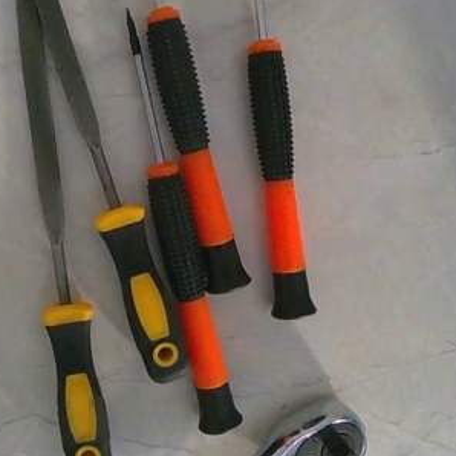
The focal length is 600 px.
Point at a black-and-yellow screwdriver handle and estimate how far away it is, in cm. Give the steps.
Position in the image: (155, 323)
Endpoints: (117, 208), (173, 378)
Apparent span = √((173 - 117)² + (378 - 208)²) = 179 px
True span ≈ 6.0 cm
Depth = focal length × true span / apparent span = 600 × 6.0 / 179 = 20.1 cm
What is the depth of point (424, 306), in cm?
23.3
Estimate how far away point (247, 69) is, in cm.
20.6
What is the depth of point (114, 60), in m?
0.20
